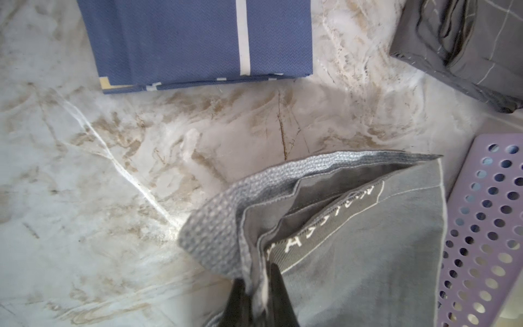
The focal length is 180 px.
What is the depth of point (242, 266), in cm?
8.6
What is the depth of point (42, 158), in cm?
15.3
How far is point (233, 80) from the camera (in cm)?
16.1
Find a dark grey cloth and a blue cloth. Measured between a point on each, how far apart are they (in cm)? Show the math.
Dark grey cloth: pixel (458, 39), depth ≈ 17.9 cm
Blue cloth: pixel (169, 43), depth ≈ 14.3 cm
Difference in the image plane ≈ 26.6 cm
Depth difference = 17.9 - 14.3 = 3.6 cm
Total distance = √(difference in the image plane² + depth difference²) = √(26.6² + 3.6²) = 26.8 cm
